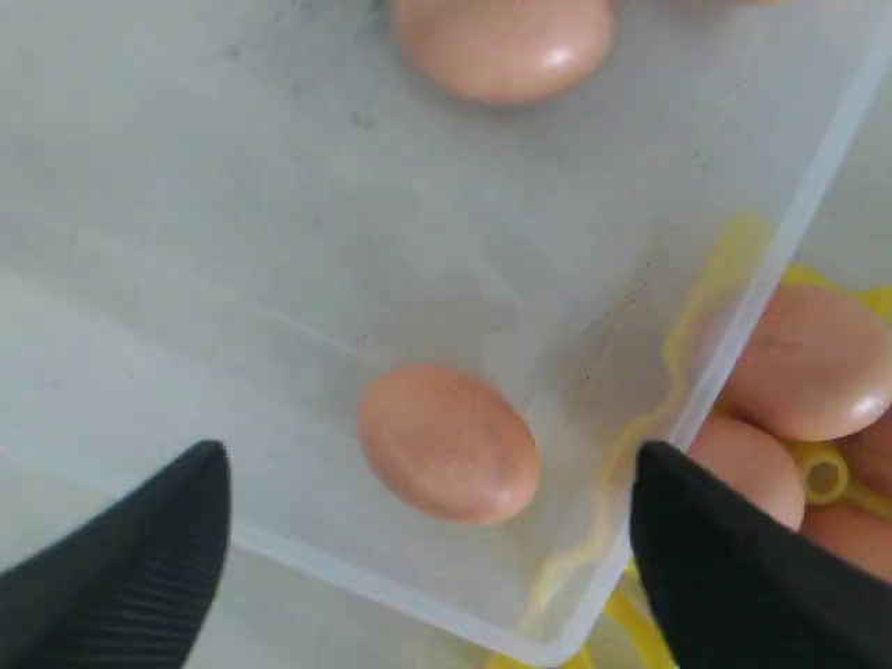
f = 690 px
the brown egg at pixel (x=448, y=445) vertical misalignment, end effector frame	down: 3.4 cm
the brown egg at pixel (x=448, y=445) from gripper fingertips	7.6 cm
